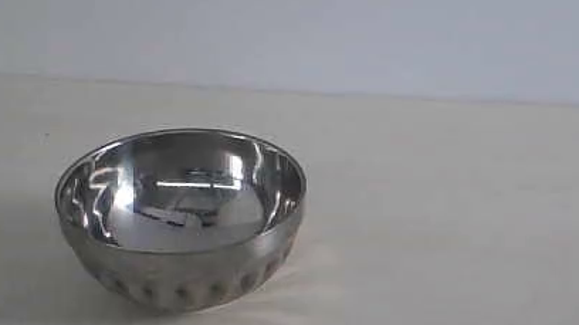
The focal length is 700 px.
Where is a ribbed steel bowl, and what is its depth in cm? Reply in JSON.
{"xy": [179, 217], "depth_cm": 43.2}
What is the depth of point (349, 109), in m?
0.644
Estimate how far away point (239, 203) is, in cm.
43.5
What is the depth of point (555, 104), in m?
0.674
